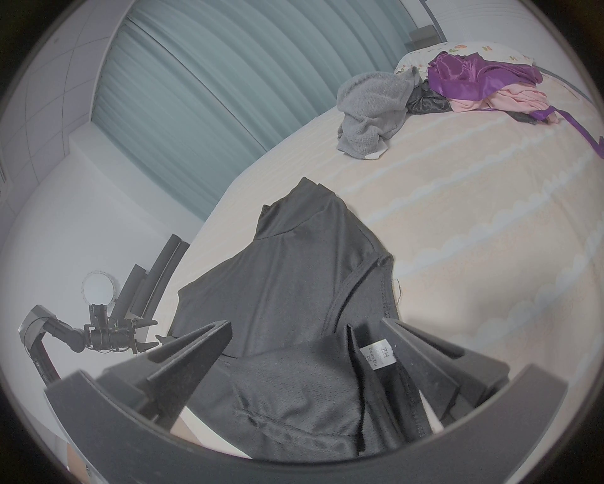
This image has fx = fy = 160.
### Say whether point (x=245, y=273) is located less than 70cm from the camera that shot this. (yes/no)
Yes.

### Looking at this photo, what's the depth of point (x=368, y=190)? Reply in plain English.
Estimated at 21.9cm.

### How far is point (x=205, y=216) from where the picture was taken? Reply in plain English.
Approximately 227.2cm.

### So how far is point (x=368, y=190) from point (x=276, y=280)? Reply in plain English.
Close to 18.3cm.

